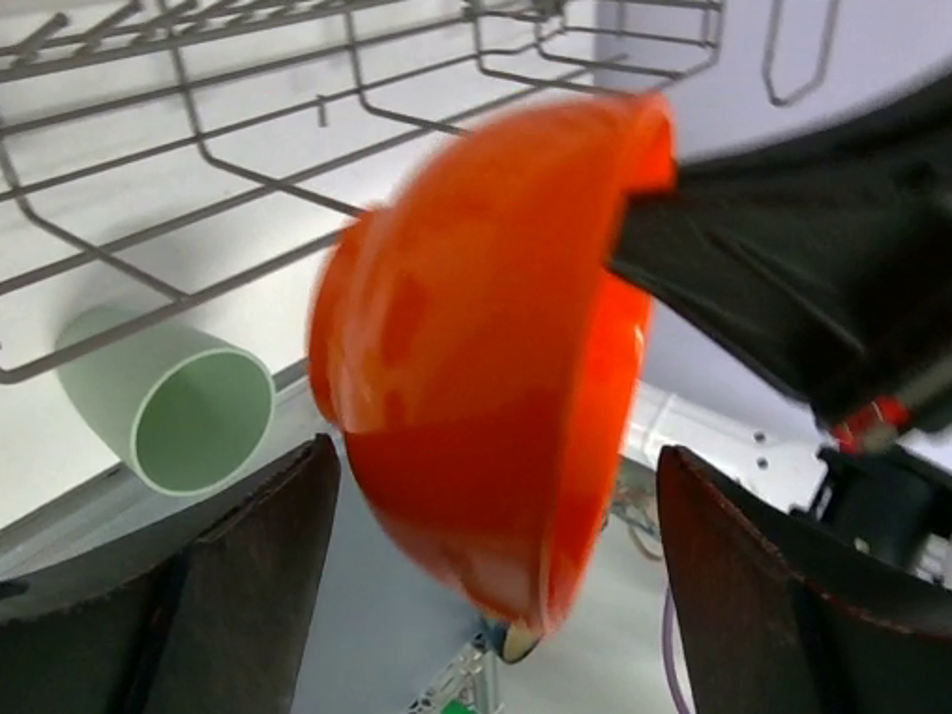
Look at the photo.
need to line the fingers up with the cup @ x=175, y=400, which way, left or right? left
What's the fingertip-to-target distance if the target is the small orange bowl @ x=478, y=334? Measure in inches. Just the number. 1.7
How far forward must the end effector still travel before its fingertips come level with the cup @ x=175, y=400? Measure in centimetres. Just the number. 16.3
